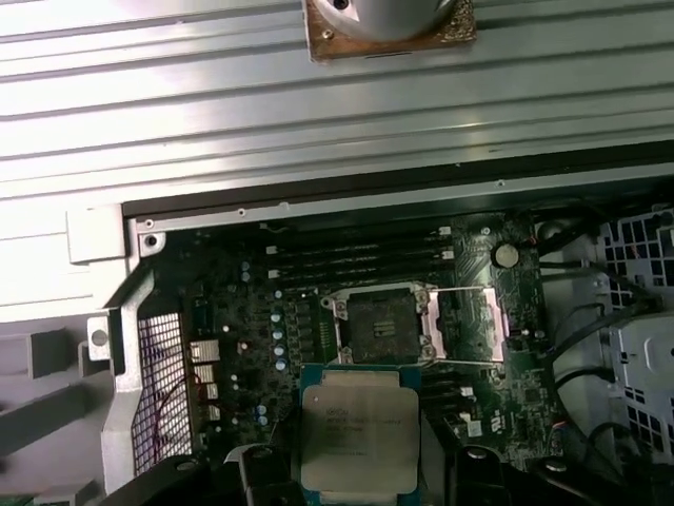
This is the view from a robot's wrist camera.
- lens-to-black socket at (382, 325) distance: 0.362 m
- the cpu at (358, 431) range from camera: 0.151 m
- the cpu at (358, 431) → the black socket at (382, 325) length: 0.214 m
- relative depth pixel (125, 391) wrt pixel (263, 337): -0.134 m
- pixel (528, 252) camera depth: 0.367 m
